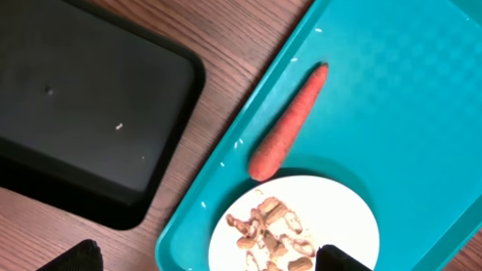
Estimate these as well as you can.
What's the left-right separation from the fingertips to the black tray @ <49, 94>? In cm, please. A rough figure will do. Format: JSON Use signs: + is left.

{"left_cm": 16}

left/right distance from the fingertips to the teal tray @ <411, 133>
In cm, please. A rough figure will do. Format: JSON Count left as positive.

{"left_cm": -21}

How far does the hand need to go straight ahead to be even with the carrot @ <270, 154>? In cm, please. A rough figure will do. Format: JSON

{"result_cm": 20}

Would the gripper still be short of the black tray @ <49, 94> after advancing 55 cm in the direction it points? Format: JSON

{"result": false}

By how much should the gripper move forward to bring its tips level with the teal tray @ <411, 133>? In cm, please. A rough figure will do. Format: JSON

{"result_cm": 23}

Which direction and how far sideways to align the fingertips with the carrot @ <270, 154>? In cm, please. A rough figure will do. Format: JSON Positive means left.

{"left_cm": -6}

